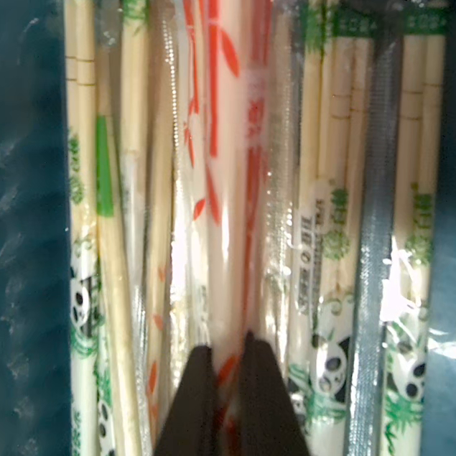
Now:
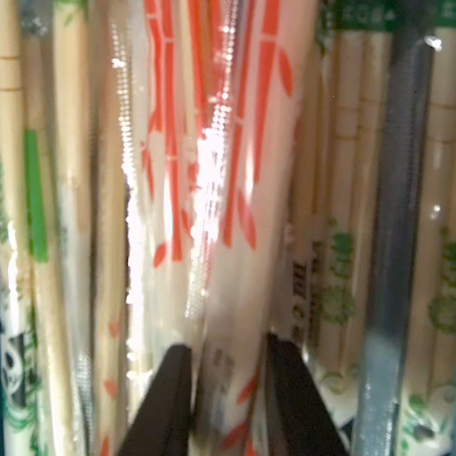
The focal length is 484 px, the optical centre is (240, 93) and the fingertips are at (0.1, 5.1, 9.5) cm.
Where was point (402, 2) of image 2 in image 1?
[381, 16]
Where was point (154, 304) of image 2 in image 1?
[194, 252]
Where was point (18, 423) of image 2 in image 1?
[85, 350]
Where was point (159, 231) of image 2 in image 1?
[198, 192]
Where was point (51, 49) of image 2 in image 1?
[119, 54]
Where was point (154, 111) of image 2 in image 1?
[193, 99]
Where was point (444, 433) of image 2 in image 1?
[419, 347]
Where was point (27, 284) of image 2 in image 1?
[94, 238]
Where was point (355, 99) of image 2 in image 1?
[347, 88]
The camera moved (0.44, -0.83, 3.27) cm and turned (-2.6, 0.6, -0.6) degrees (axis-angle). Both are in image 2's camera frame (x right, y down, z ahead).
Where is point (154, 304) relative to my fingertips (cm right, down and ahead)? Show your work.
In image 1: (194, 252)
Lens distortion: small
With the camera's turn undone = (194, 252) rotated by (2.6, -0.6, 0.6) degrees = (188, 228)
Parallax in y = 228 - 304 = -76 px
Pixels from centre = 228 - 93 = 135 px
Depth = (focal length * move down - pixels from centre * move ahead) / parallax = (484 * (-0.83) - 135 * 3.27) / (-76) = (-401.72 - 441.45) / (-76) = -843.17 / (-76) = 11.1 cm
Right of the camera: about -2.0 cm
Down from the camera: about 4.5 cm
Offset = (right, down, depth) - fingertips = (-2.0, 4.5, 11.1) - (0.1, 5.1, 9.5) = (-2.1, -0.6, 1.6) cm
Between the fingers? no
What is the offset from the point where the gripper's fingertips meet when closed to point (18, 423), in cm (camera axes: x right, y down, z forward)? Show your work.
In image 1: (85, 350)
Lens distortion: small
With the camera's turn undone = (85, 350) rotated by (2.6, -0.6, 0.6) degrees = (80, 322)
Parallax in y = 322 - 423 = -101 px
Pixels from centre = 322 - 93 = 229 px
Depth = (focal length * move down - pixels from centre * move ahead) / parallax = (484 * (-0.83) - 229 * 3.27) / (-101) = (-401.72 - 748.83) / (-101) = -1150.55 / (-101) = 11.4 cm
Right of the camera: about -5.2 cm
Down from the camera: about 7.3 cm
Offset = (right, down, depth) - fingertips = (-5.2, 7.3, 11.4) - (0.1, 5.1, 9.5) = (-5.3, 2.2, 1.9) cm
Between the fingers? no
